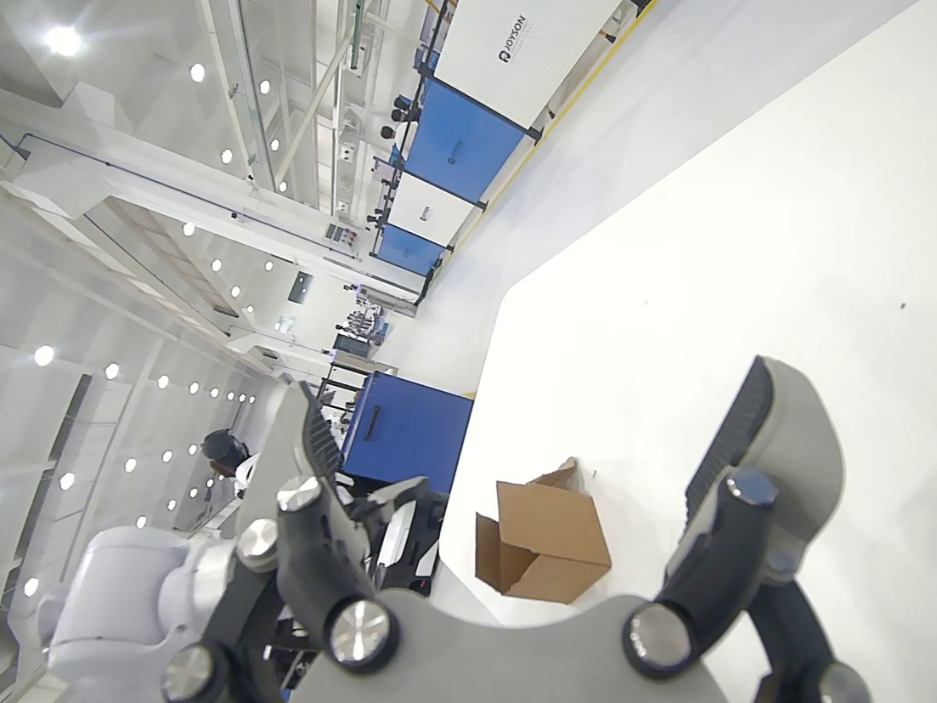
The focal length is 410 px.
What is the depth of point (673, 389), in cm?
39.9
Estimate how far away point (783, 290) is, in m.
0.33
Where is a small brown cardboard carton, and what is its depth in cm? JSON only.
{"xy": [547, 550], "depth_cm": 37.8}
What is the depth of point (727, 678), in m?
0.26
